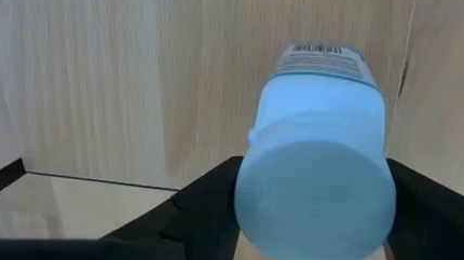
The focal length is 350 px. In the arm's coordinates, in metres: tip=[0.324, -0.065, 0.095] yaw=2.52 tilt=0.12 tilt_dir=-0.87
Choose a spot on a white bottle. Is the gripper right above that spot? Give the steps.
White bottle: pixel (316, 172)
Where the gripper would land: (312, 176)
Gap right in the image ≈ 0.002 m
Gap up in the image ≈ 0.016 m
Image right, in the arm's axes = (cos(yaw), sin(yaw)) = (cos(2.52), sin(2.52)) = (-0.813, 0.582)
Image up, in the arm's axes = (-sin(yaw), cos(yaw)) = (-0.582, -0.813)
Move = gap right × image right + gap up × image up = 0.002 × (-0.813, 0.582) + 0.016 × (-0.582, -0.813) = (-0.011, -0.012) m
Target = tip + move = (0.324, -0.065) + (-0.011, -0.012) = (0.313, -0.077) m
Distance to move = √((-0.011)² + (-0.012)²) = 0.016 m
Lined up (within 0.02 m)? 0.016 < 0.02, so yes
